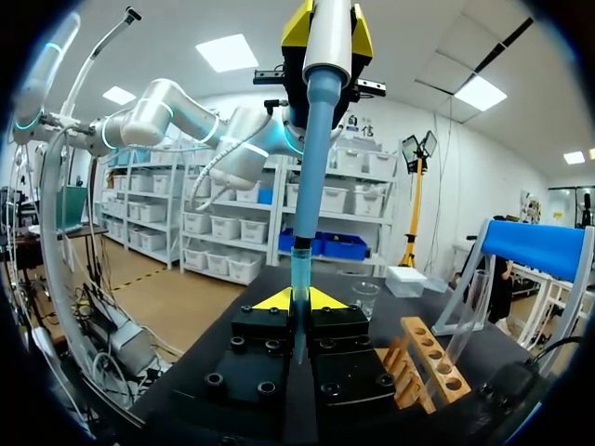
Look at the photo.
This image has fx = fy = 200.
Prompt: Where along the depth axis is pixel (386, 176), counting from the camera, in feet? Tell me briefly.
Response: It's roughly 5.9 ft from the lens.

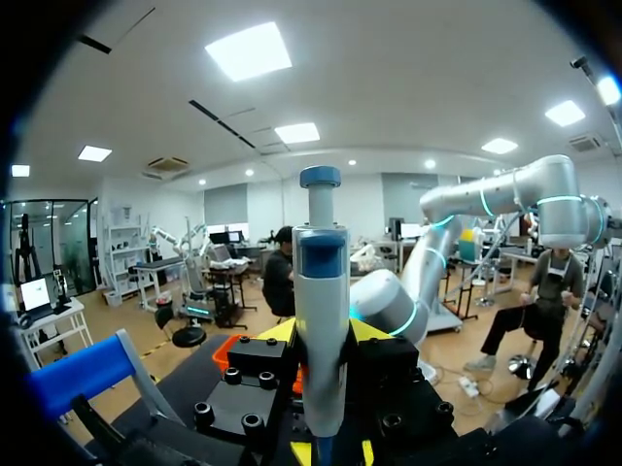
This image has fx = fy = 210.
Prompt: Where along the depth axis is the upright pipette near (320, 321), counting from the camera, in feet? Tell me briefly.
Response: It's roughly 0.3 ft from the lens.

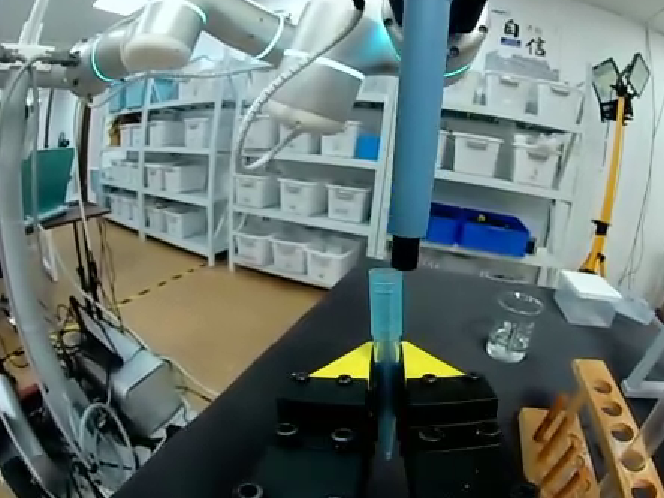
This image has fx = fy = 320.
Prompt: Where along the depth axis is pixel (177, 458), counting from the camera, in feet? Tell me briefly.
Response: It's roughly 0.7 ft from the lens.

